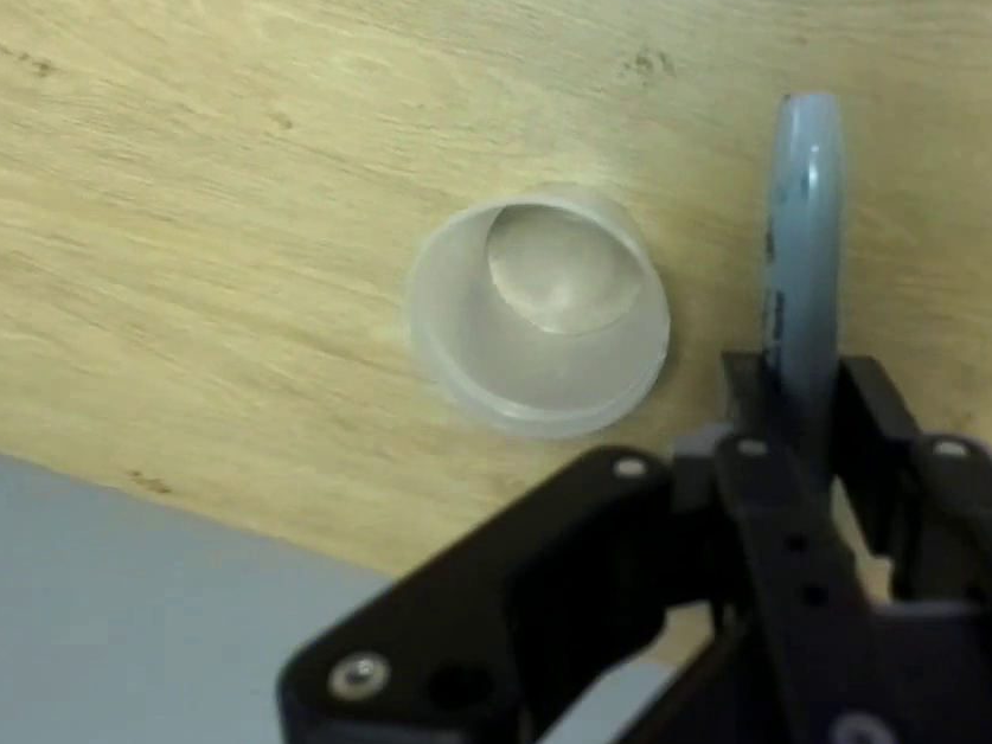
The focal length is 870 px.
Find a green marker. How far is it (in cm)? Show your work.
Position in the image: (805, 248)
Opposite edges: (796, 416), (811, 94)
Span in pixels = √((811 − 796)² + (416 − 94)²) = 322 px
Physical span ≈ 5.9 cm
Depth = focal length × physical span / span in pixels = 870 × 5.9 / 322 = 15.9 cm
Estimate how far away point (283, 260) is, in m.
0.470
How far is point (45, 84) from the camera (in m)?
0.446
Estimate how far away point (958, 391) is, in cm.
46.0
